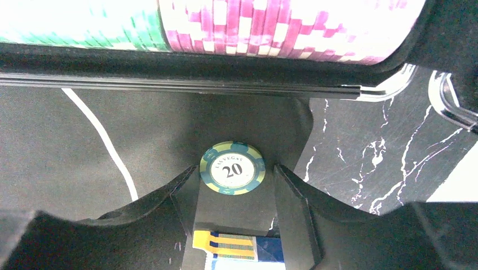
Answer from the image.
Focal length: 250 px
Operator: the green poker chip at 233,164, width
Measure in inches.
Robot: 1.5 inches
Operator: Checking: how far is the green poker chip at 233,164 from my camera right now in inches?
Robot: 5.7 inches
